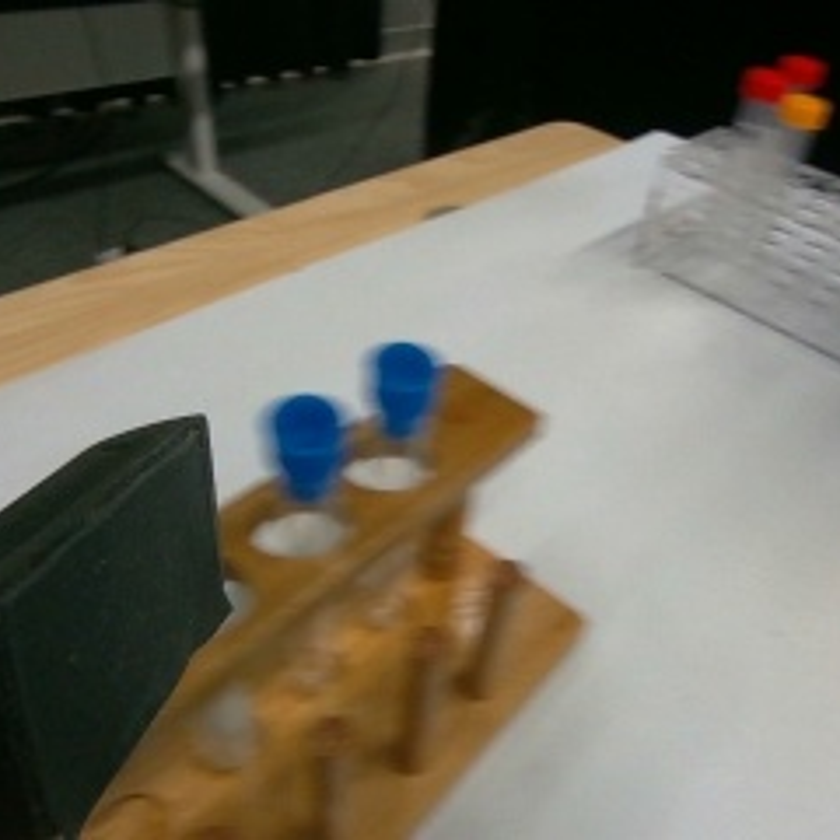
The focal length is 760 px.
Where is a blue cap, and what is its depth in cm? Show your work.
Pixel: (407, 372)
Edge pixels: (407, 344), (407, 435)
Span in the image = 435 - 344 = 91 px
True span ≈ 2.1 cm
Distance = focal length · true span / span in the image = 760 · 2.1 / 91 = 17.5 cm
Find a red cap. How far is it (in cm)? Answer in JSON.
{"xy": [761, 82], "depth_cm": 39.1}
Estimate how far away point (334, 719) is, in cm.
17.1
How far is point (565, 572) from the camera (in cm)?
28.7
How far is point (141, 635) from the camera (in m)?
0.073
